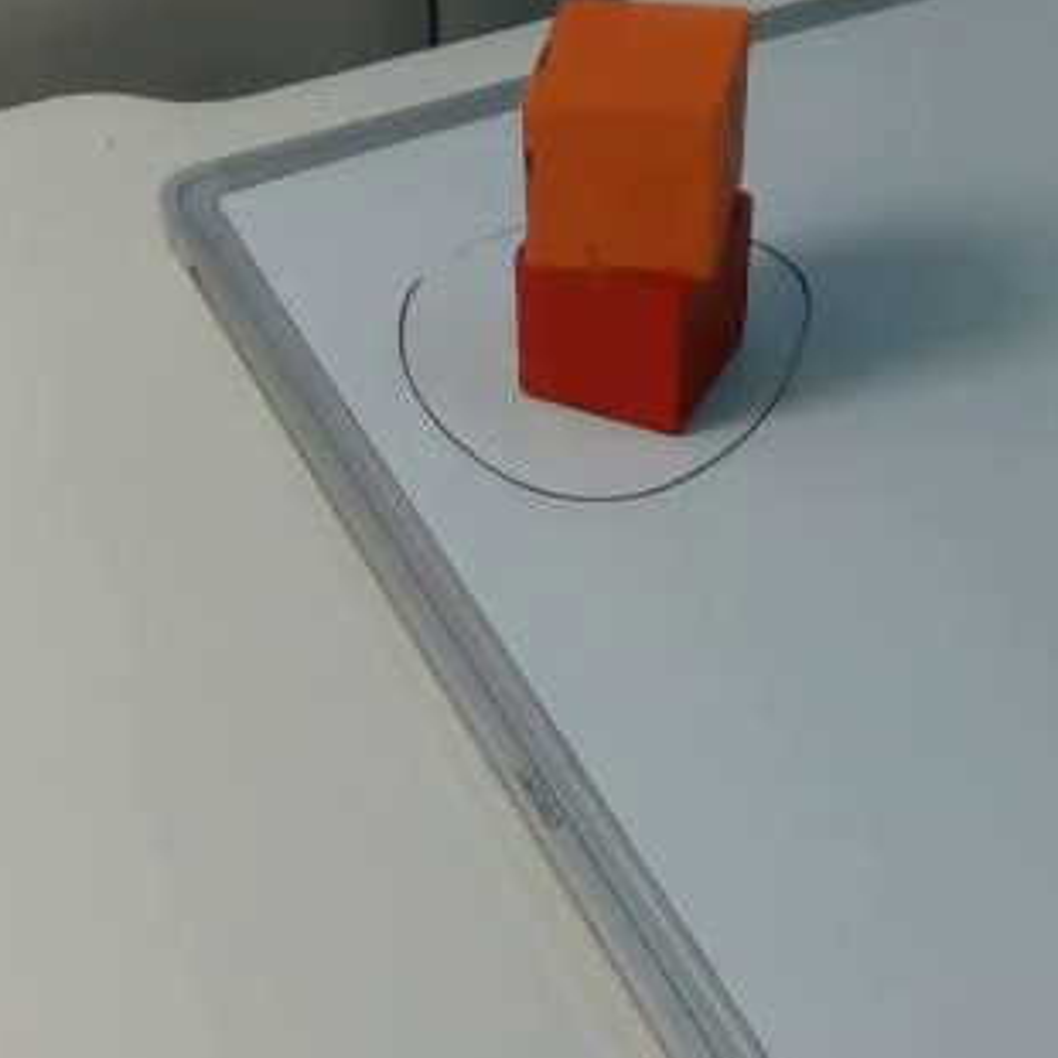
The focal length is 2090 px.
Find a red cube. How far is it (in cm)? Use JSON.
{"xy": [629, 346], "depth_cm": 57.4}
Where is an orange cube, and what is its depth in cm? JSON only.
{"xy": [636, 100], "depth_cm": 52.3}
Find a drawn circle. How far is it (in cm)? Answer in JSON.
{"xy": [561, 452], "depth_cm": 59.2}
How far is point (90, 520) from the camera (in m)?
0.59
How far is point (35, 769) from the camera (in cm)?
53.0
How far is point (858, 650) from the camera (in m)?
0.53
